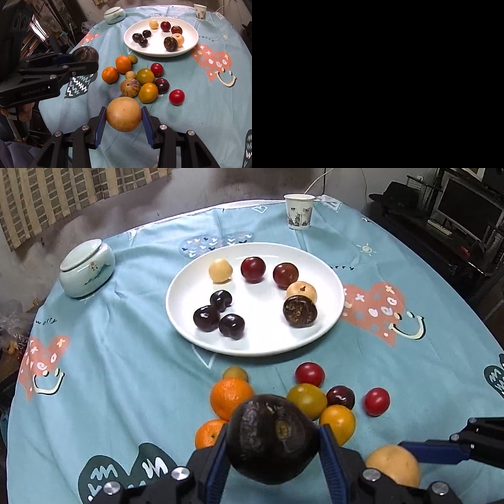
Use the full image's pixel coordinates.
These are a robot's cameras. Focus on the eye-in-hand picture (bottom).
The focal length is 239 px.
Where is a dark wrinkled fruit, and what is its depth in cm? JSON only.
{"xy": [272, 438], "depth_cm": 10.0}
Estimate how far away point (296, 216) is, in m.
0.466
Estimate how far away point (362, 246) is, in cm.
45.0
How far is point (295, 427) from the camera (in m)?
0.108
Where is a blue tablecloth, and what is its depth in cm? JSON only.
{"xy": [120, 363], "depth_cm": 27.5}
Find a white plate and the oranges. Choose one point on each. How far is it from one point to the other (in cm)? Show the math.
White plate: pixel (329, 316), depth: about 30.5 cm
Oranges: pixel (231, 398), depth: about 22.1 cm
Offset in the image plane: about 14.9 cm
Depth offset = 30.5 - 22.1 = 8.4 cm
Straight-line distance = sqrt(offset in the image plane^2 + depth offset^2) = sqrt(14.9^2 + 8.4^2) = 17.1 cm
